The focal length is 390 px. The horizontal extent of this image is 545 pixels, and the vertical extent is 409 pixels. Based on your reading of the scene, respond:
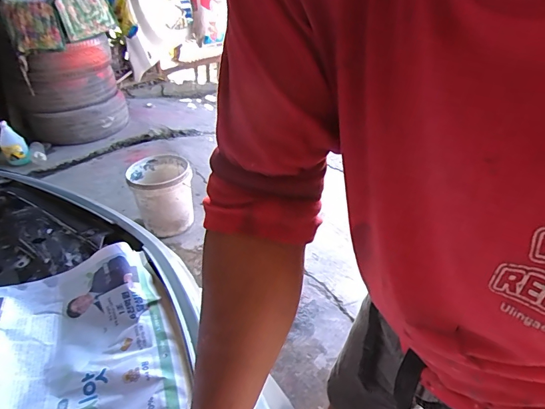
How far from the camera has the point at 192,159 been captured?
2.520m

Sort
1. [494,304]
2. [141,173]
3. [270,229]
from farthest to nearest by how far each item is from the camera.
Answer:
[141,173], [270,229], [494,304]

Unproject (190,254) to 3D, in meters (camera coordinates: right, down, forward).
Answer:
(-0.376, 0.232, 1.749)

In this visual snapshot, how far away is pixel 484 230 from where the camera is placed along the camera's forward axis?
0.688ft

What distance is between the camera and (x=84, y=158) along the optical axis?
2631 mm

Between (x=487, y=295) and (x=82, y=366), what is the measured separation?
52.1 cm

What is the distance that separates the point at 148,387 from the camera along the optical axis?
483 millimetres

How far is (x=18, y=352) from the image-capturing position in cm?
53.4

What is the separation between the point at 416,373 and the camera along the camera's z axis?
463 millimetres

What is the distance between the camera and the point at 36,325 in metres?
0.577

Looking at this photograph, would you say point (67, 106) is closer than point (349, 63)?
No

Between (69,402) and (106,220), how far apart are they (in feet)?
1.281

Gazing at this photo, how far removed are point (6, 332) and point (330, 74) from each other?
1.902ft

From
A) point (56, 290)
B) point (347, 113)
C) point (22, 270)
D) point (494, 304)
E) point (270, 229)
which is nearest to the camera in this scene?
point (494, 304)

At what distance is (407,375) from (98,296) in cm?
47.3

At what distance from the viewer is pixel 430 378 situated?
17.58 inches

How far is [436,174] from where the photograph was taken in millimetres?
225

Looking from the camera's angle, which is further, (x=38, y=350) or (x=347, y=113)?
(x=38, y=350)

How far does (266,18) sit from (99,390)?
490 millimetres

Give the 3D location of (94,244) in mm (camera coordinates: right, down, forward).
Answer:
(-355, 80, 748)

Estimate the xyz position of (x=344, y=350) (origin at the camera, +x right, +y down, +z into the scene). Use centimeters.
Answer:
(13.1, 26.9, 70.5)

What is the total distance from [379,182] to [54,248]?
691 mm

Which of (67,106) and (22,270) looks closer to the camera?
(22,270)
